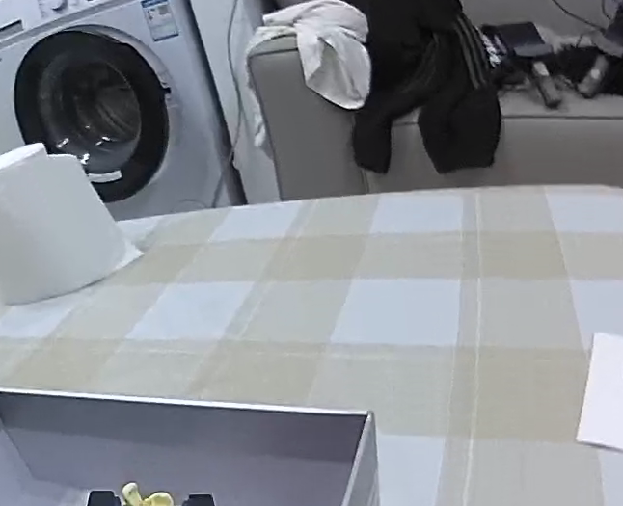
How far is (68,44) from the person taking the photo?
1311 millimetres

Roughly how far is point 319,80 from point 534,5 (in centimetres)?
78.1

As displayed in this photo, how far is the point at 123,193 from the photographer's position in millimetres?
1441

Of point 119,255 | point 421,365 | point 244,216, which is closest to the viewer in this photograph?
point 421,365

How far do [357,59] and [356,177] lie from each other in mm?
234

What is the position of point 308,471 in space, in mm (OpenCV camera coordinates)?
(1, 80, 209)

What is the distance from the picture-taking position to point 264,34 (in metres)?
1.163

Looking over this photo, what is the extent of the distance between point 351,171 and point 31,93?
34.05 inches

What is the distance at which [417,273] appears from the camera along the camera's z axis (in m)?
0.404

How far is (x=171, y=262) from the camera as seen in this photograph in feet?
1.598

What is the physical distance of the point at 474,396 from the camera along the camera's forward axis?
285 mm

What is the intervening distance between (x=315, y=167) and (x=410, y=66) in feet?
0.983

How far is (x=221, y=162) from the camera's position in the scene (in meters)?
1.462

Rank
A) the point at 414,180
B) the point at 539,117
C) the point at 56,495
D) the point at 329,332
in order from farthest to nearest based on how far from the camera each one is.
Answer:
the point at 414,180 > the point at 539,117 > the point at 329,332 > the point at 56,495

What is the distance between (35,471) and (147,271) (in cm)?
24.0

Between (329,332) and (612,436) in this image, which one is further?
(329,332)

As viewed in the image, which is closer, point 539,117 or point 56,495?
point 56,495

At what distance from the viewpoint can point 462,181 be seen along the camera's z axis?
111.3 centimetres

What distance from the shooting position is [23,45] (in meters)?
1.350

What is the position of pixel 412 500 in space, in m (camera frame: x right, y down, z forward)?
(0.046, 0.100, 0.231)

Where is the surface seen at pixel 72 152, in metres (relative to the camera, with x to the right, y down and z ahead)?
(-0.615, -0.282, 1.474)

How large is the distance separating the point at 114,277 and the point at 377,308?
0.235 m

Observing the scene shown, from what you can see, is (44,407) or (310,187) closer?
(44,407)
